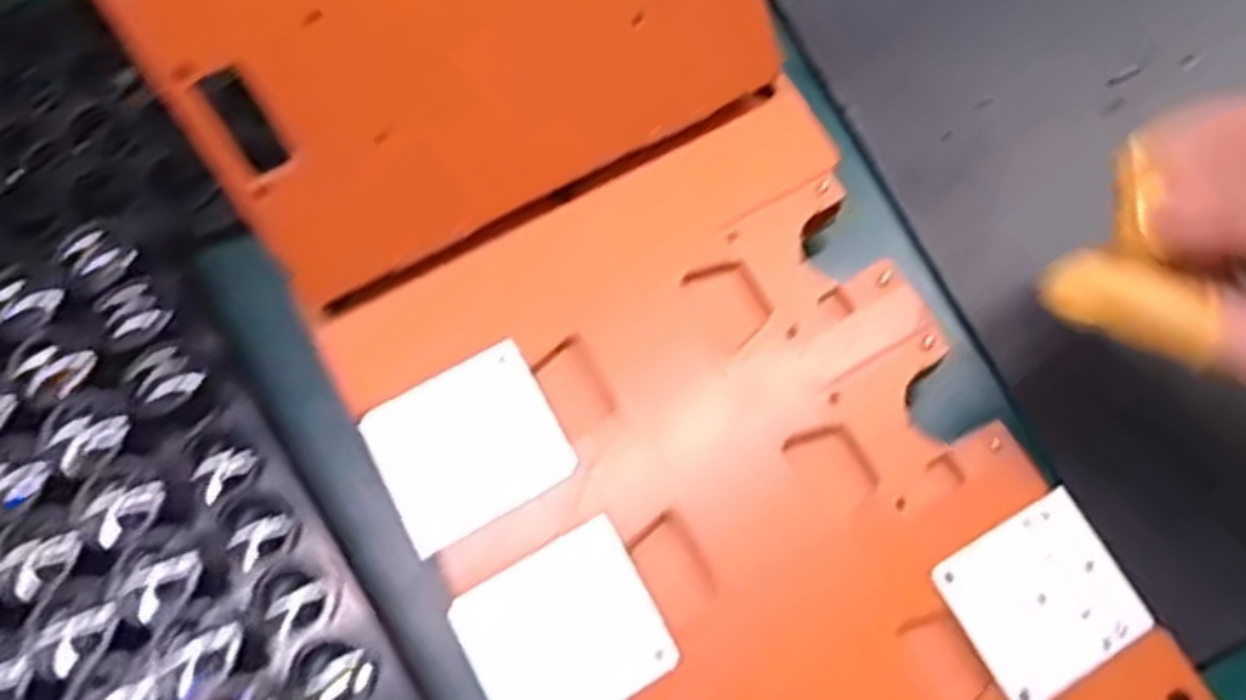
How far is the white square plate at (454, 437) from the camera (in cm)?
29.2
